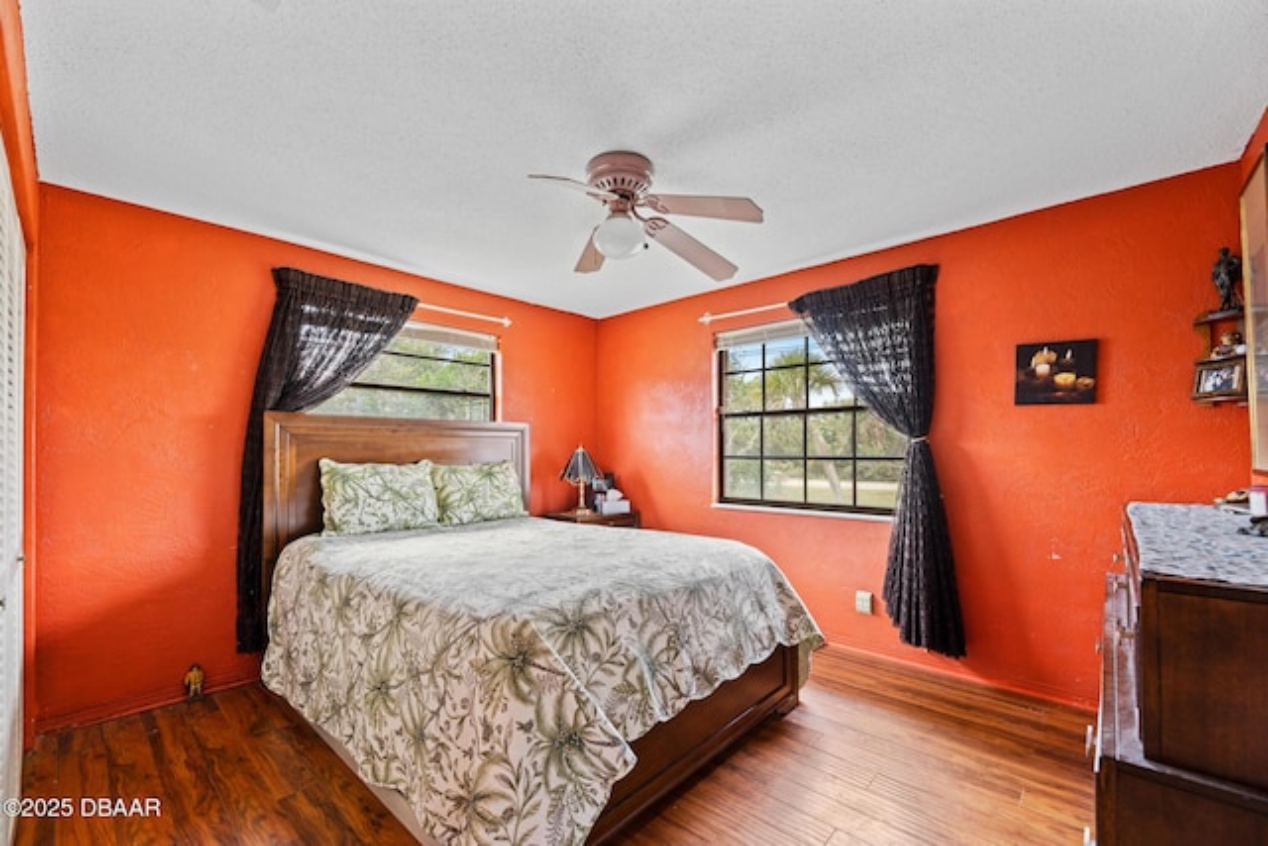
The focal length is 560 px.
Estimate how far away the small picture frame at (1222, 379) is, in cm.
217.8
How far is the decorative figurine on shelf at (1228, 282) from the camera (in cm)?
217.6
